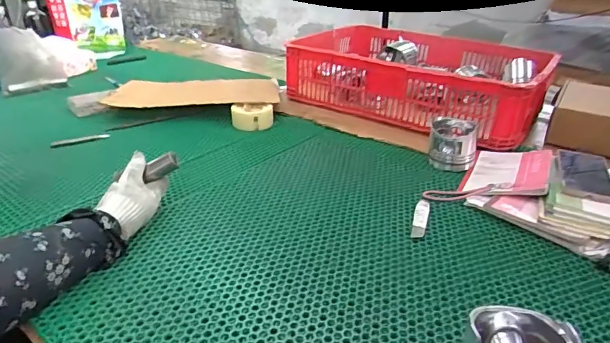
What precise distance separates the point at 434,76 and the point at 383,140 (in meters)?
0.171

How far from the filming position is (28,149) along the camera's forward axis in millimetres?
876

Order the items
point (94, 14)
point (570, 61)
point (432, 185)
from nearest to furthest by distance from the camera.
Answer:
point (432, 185) < point (94, 14) < point (570, 61)

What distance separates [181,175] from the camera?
79.2 centimetres

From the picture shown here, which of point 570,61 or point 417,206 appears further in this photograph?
point 570,61

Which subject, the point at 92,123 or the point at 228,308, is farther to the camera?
the point at 92,123

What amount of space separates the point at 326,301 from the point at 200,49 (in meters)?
1.409

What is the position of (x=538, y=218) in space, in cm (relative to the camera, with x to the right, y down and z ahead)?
(34.8, 7.1, 65.3)

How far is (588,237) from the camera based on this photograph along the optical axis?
619mm

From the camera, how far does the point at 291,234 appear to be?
2.151ft

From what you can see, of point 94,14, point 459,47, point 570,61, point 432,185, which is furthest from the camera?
point 570,61

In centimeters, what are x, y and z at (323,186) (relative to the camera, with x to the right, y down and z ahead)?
(3.3, 2.7, 78.5)

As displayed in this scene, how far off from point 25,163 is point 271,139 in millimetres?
475

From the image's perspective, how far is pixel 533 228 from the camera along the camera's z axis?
650 mm

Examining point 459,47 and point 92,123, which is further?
point 459,47

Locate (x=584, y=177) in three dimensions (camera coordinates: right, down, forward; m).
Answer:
(0.458, 0.011, 0.716)

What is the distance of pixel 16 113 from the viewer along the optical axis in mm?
1047

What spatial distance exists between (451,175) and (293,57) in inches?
20.36

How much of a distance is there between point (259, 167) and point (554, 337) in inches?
22.17

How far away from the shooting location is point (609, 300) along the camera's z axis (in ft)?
1.752

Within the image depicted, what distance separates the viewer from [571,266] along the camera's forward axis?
593 mm

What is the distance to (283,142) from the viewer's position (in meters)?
0.938

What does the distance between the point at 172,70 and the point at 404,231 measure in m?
1.214
